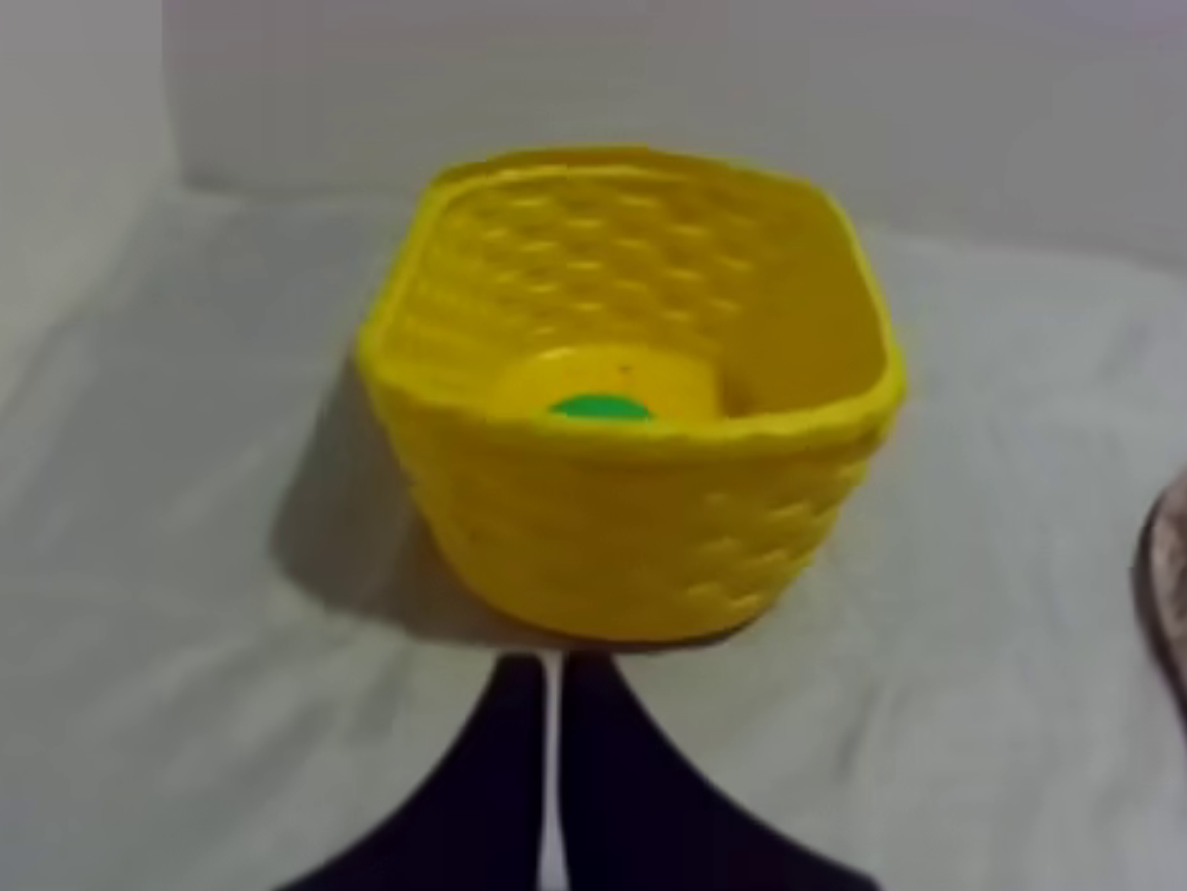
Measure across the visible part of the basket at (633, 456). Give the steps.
Real span ≈ 17.6 cm
Opposite edges: (370, 394), (904, 394)
Apparent span = 904 − 370 = 534 px
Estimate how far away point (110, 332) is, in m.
0.555
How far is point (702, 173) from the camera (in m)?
0.466
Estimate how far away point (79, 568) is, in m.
0.401
